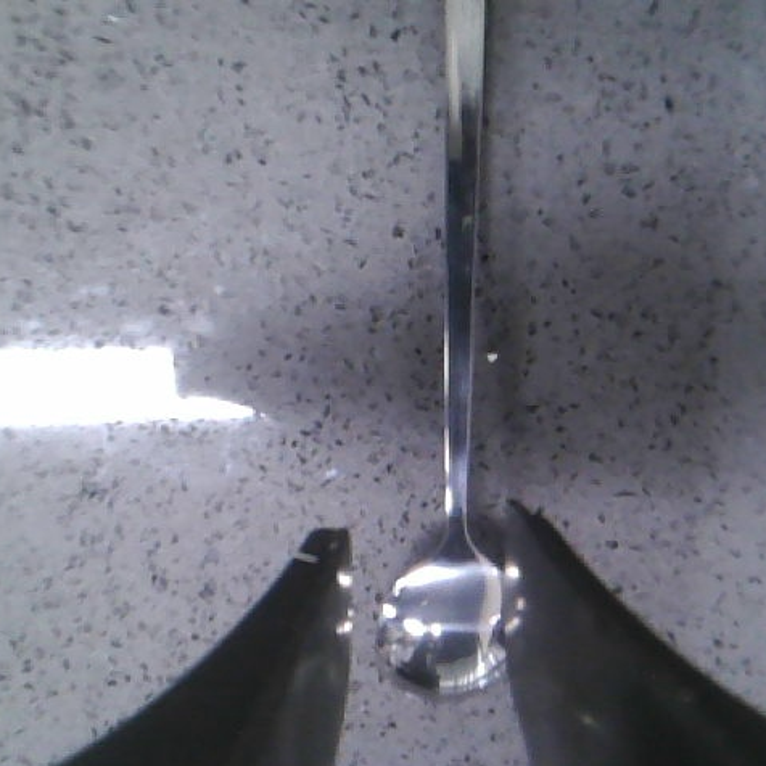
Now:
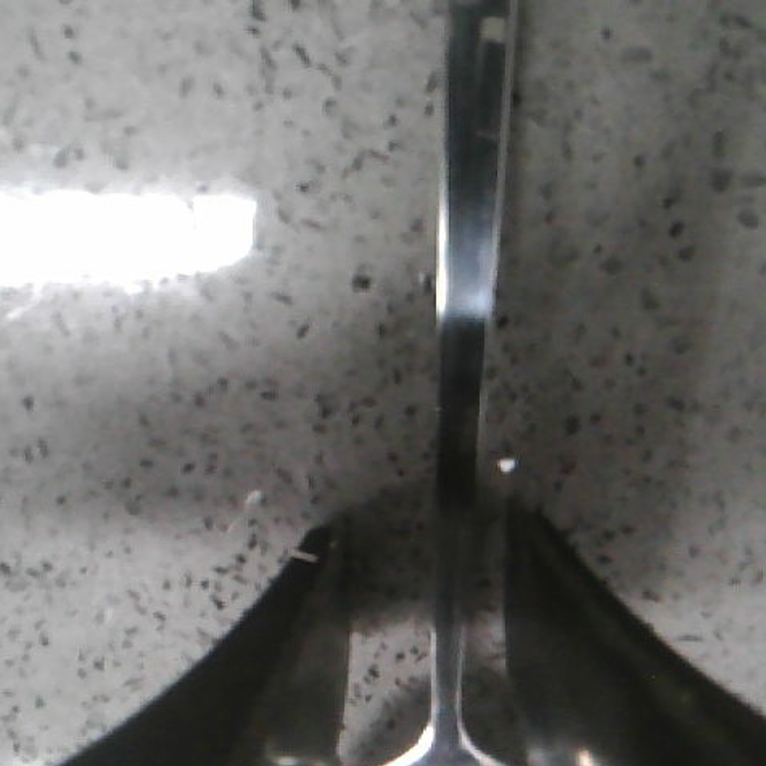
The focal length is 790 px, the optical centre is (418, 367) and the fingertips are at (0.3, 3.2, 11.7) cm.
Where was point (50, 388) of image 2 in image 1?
[208, 301]
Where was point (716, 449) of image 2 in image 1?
[627, 346]
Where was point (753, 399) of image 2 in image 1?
[647, 310]
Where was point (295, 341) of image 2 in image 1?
[357, 270]
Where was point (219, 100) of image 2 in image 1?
[319, 124]
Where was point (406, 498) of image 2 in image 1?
[426, 381]
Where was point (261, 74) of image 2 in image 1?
[342, 110]
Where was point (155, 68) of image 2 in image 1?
[284, 107]
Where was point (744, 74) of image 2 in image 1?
[617, 106]
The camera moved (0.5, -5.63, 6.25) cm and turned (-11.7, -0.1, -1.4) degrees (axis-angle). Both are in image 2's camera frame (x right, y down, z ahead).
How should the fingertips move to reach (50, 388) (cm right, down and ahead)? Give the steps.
Same point in image 1: (208, 301)
Lens distortion: small
With the camera's turn undone = (208, 301) rotated by (11.7, 0.1, 1.4) degrees = (205, 128)
Parallax in y = 128 - 388 = -260 px
Pixels from centre = 128 - 367 = -239 px
Depth = (focal length · move down - pixels from centre · move ahead) / parallax = (790 · (-5.63) - (-239) · 6.25) / (-260) = (-4447.7 - (-1493.75)) / (-260) = -2953.95 / (-260) = 11.4 cm
Right of the camera = (x - centre x) · depth / focal length = (50 - 418) · 11.4 / 790 = -5.3 cm
Down from the camera = (y - centre y) · depth / focal length = (388 - 367) · 11.4 / 790 = 0.3 cm
Offset = (right, down, depth) - fingertips = (-5.3, 0.3, 11.4) - (0.3, 3.2, 11.7) = (-5.6, -2.9, -0.3) cm
Between the fingers? no
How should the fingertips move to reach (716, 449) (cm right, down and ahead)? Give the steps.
Same point in image 1: (627, 346)
Lens distortion: small
With the camera's turn undone = (627, 346) rotated by (11.7, 0.1, 1.4) degrees = (636, 187)
Parallax in y = 187 - 449 = -262 px
Pixels from centre = 187 - 367 = -180 px
Depth = (focal length · move down - pixels from centre · move ahead) / parallax = (790 · (-5.63) - (-180) · 6.25) / (-262) = (-4447.7 - (-1125)) / (-262) = -3322.7 / (-262) = 12.7 cm
Right of the camera = (x - centre x) · depth / focal length = (716 - 418) · 12.7 / 790 = 4.8 cm
Down from the camera = (y - centre y) · depth / focal length = (449 - 367) · 12.7 / 790 = 1.3 cm
Offset = (right, down, depth) - fingertips = (4.8, 1.3, 12.7) - (0.3, 3.2, 11.7) = (4.5, -1.9, 1.0) cm
Between the fingers? no
